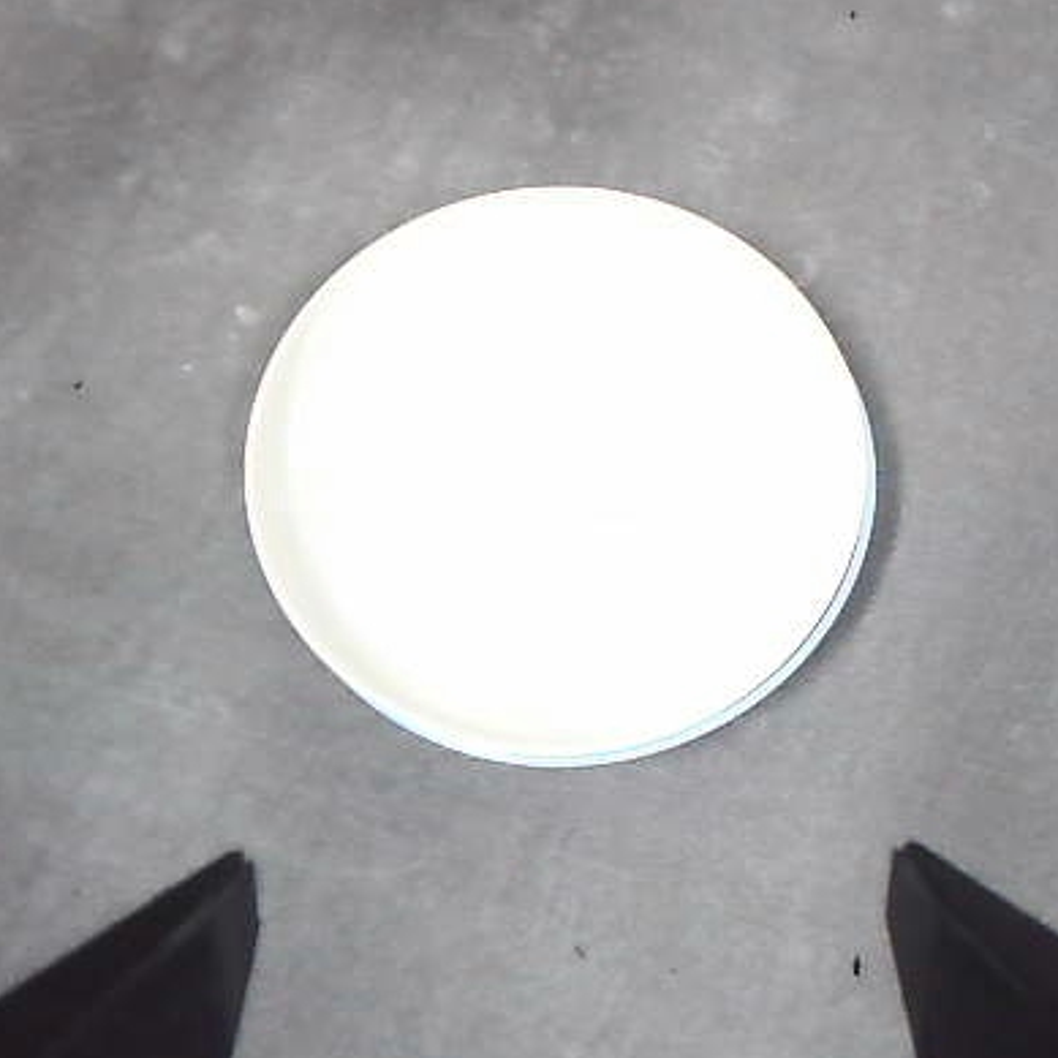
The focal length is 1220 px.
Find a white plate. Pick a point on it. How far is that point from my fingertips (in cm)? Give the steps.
Where the fingertips would meet: at (580, 889), depth ≈ 12.3 cm
White plate: at (564, 455), depth ≈ 43.1 cm
Forward = object depth − fingertip depth = 43.1 − 12.3 = 30.8 cm
Right of the fingertips ≈ -0.3 cm
Down from the fingertips ≈ -7.9 cm
Total distance = √(forward² + right² + down²) = √(30.8² + (-0.3)² + (-7.9)²) = 31.8 cm
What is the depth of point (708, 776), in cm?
38.5
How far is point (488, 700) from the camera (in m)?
0.39
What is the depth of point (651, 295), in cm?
44.7
